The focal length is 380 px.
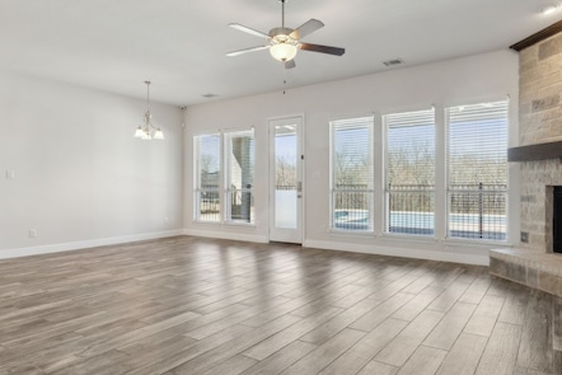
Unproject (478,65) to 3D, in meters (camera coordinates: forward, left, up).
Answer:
(5.02, -2.74, 1.69)

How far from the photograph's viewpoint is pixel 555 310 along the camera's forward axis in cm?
314

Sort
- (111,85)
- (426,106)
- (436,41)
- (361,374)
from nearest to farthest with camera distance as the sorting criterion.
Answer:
(361,374)
(436,41)
(426,106)
(111,85)

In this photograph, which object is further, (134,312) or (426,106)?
(426,106)

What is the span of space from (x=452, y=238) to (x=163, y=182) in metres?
6.09

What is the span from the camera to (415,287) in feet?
13.2

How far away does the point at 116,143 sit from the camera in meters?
7.88

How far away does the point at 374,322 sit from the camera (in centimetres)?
307

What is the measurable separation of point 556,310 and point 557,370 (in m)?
1.26

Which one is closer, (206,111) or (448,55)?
(448,55)

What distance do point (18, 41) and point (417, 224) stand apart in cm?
581

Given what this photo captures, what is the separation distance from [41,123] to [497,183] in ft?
23.7

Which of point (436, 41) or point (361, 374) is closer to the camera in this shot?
point (361, 374)

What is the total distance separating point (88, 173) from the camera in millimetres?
7488

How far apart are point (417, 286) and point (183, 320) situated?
7.88 feet

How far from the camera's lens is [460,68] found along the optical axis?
204 inches

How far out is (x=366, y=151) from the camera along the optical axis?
624cm

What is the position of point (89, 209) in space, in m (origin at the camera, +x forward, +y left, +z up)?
(7.51, 3.45, -0.39)

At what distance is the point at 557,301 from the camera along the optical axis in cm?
336

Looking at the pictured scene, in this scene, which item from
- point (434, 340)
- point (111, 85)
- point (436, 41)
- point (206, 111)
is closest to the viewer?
point (434, 340)

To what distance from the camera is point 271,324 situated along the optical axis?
3121 mm

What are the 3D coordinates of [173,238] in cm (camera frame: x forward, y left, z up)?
(851, 223, -108)

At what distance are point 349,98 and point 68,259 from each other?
5.07m
